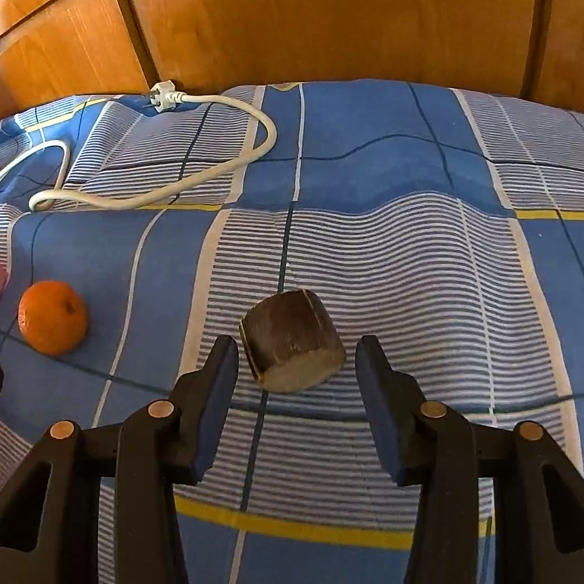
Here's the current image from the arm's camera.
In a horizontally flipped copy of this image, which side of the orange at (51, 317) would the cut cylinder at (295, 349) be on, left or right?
left
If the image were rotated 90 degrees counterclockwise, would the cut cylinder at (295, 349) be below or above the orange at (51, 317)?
above
